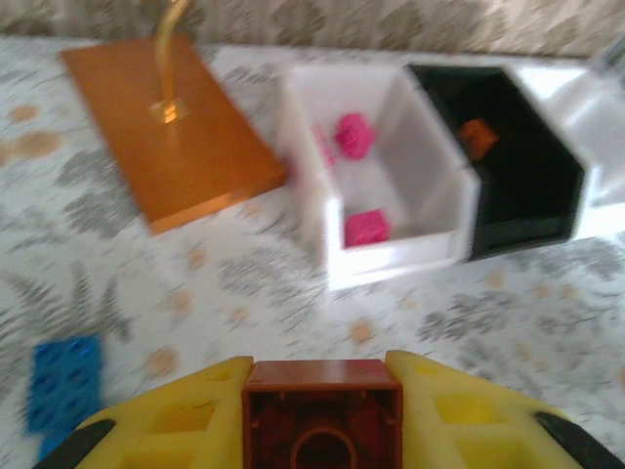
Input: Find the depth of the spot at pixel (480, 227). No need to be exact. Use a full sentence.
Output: The camera sees the spot at pixel (480, 227) at a depth of 30 centimetres.
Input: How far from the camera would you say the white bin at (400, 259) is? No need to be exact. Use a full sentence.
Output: From the viewpoint of this photo, the white bin at (400, 259) is 28 centimetres away.
